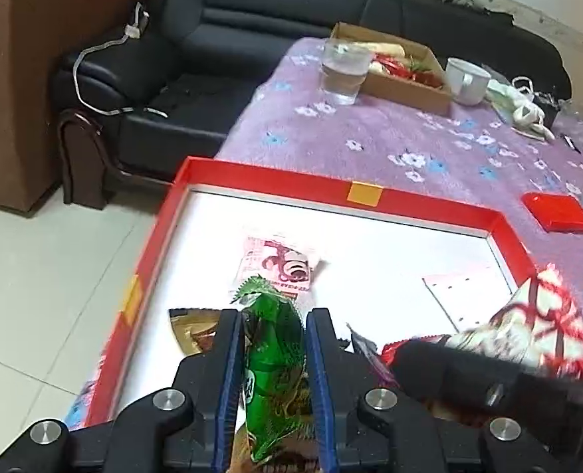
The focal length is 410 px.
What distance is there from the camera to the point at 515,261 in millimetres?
279

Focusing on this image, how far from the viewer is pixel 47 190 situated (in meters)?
1.241

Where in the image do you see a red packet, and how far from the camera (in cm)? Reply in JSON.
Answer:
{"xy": [556, 211], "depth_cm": 38.8}

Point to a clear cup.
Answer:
[345, 68]

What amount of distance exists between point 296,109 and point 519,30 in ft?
5.058

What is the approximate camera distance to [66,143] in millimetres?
1116

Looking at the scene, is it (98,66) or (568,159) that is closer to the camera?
(568,159)

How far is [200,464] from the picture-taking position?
65mm

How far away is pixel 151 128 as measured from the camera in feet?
3.490

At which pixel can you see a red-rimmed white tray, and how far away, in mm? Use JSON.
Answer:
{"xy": [346, 190], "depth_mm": 286}

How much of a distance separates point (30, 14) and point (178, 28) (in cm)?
64.3

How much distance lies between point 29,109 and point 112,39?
0.366 meters

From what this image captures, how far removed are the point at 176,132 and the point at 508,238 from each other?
3.106ft

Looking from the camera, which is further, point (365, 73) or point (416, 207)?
point (365, 73)

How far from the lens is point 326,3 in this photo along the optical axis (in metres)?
1.343

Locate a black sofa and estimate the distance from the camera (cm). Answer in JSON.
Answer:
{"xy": [227, 45], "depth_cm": 133.2}

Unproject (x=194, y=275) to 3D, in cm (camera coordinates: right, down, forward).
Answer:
(-5.6, 2.2, 23.0)

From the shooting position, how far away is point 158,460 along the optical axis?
6.1 centimetres

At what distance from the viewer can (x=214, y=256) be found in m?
0.243

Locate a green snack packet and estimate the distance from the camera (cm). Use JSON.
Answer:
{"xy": [274, 376], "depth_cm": 10.7}

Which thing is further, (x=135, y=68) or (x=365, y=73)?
(x=135, y=68)

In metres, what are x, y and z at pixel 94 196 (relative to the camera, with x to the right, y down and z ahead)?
(-0.643, -0.127, 1.219)

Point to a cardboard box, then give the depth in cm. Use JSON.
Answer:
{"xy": [399, 64], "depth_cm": 64.5}
